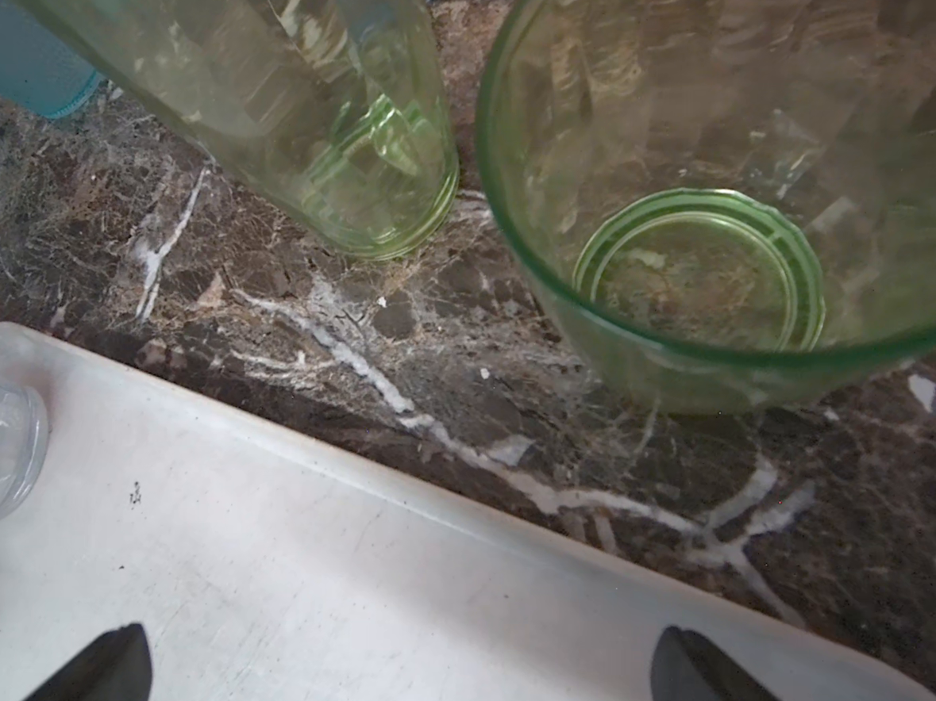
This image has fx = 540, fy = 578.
Which way should you move, and how far in each direction, so you point directly at the short green plastic tumbler seen at (823, 98)? A rough figure will do. Use a full sentence.

To center the short green plastic tumbler seen at (823, 98) on the tool axis, the gripper moves 9 cm right and 8 cm up.

Is the short green plastic tumbler seen at (823, 98) beyond where the jaws end up after a 15 cm advance along their pointing direction? (yes/no)

No.

